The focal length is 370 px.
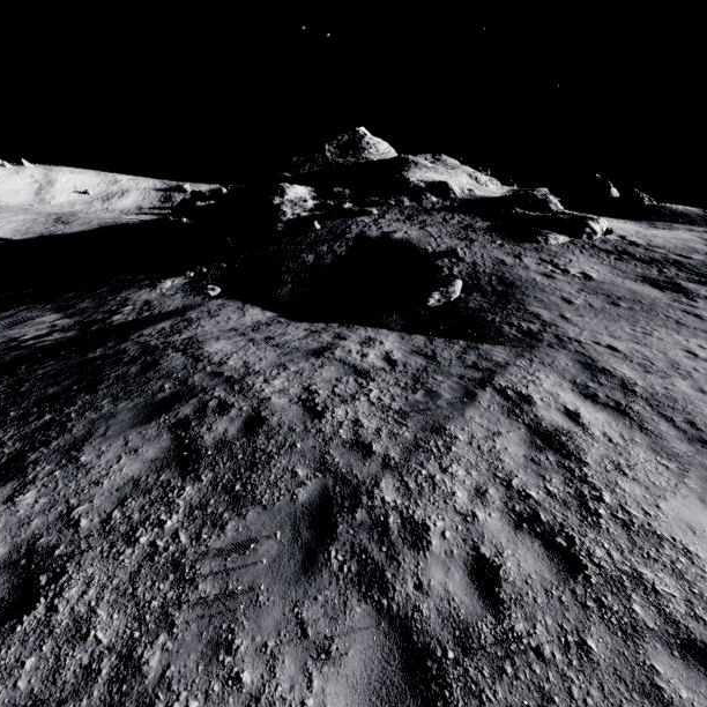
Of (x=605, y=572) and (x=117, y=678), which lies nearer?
(x=117, y=678)

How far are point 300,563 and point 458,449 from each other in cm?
288

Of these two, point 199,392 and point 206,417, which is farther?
point 199,392

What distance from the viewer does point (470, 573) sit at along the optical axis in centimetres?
402

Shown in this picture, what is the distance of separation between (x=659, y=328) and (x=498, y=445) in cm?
888

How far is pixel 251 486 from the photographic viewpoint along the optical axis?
5101mm

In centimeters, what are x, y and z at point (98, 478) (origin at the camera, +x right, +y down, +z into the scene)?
(-359, 177, 522)

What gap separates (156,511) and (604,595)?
5.30m

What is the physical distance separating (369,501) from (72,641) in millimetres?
3219

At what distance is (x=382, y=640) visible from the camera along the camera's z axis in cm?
345

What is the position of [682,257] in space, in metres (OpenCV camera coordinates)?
(17.46, -5.11, 19.56)

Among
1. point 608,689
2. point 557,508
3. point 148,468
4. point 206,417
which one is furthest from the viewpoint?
point 206,417

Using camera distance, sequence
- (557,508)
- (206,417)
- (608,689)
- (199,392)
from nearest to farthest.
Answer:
(608,689), (557,508), (206,417), (199,392)

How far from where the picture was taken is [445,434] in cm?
604

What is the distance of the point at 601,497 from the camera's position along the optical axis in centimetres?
511

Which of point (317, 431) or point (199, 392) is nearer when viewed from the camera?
point (317, 431)

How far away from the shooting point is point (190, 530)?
14.8 ft

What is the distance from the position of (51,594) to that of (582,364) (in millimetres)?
10131

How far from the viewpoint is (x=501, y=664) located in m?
3.32

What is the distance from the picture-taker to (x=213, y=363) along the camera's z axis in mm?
8881

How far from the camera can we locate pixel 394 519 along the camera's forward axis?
4.57 meters

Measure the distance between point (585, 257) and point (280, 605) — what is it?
21555 mm

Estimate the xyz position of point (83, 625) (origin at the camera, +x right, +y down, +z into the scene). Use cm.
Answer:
(-260, 263, 356)
